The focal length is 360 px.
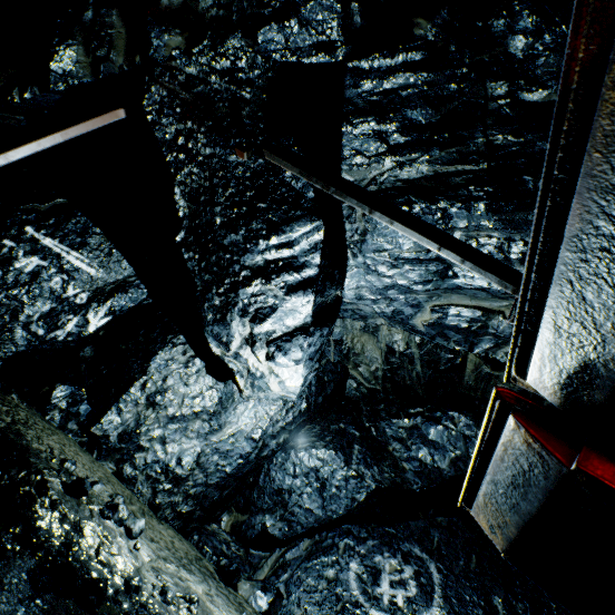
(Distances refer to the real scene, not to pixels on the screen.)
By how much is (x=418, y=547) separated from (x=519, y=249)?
672cm

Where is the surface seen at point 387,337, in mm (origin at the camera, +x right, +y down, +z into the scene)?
(1905, 703, 8650)

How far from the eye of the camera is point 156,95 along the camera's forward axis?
3.50 m

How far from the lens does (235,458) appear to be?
829 cm

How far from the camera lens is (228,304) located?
5354mm

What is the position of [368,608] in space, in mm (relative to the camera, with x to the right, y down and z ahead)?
(1131, 5656, 6829)

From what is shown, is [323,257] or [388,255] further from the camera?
[388,255]

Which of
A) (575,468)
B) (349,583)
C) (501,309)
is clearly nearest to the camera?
(575,468)

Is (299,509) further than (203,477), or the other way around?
(299,509)

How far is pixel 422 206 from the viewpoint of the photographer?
503 cm

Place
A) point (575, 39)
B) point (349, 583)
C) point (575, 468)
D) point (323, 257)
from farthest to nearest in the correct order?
point (349, 583)
point (323, 257)
point (575, 468)
point (575, 39)

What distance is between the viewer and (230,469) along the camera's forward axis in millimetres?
8232

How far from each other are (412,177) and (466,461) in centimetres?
670

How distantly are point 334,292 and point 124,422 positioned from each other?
4867mm

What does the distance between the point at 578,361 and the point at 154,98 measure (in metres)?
4.07

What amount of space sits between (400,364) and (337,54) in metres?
7.41

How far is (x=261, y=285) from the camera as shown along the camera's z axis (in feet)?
16.9

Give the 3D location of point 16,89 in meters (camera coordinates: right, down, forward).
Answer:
(-2.76, -2.07, 3.27)

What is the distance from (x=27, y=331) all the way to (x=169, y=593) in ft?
16.9

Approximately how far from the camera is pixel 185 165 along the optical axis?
4039 millimetres

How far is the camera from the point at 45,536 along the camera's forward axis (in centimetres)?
354

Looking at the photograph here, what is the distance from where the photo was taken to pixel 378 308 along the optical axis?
708 centimetres
